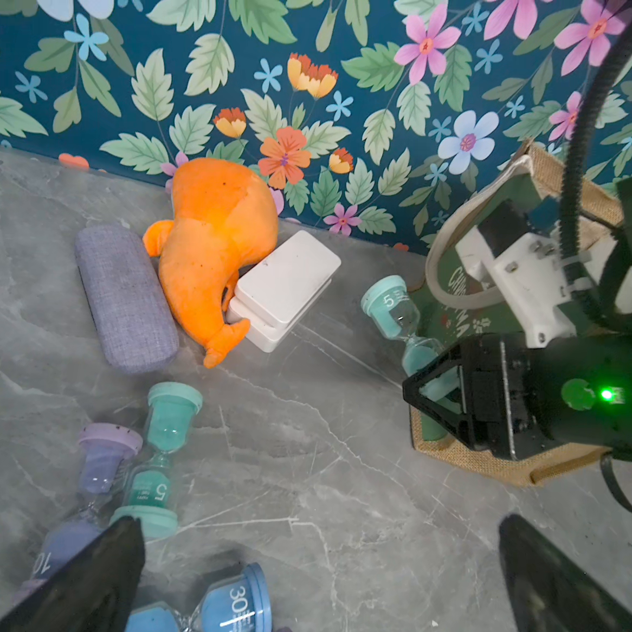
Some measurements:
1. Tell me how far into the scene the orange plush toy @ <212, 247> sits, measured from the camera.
The depth is 361 millimeters.
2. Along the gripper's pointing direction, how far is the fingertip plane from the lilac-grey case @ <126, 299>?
About 233 millimeters, forward only.
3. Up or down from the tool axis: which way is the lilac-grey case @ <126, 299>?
Shift down.
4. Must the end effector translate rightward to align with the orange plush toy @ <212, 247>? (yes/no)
No
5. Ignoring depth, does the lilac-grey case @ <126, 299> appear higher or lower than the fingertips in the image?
The lilac-grey case @ <126, 299> is higher in the image.
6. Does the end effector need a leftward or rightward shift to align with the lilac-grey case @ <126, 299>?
From what I can see, left.
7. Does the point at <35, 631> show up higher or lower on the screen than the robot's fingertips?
The point at <35, 631> is lower in the picture.
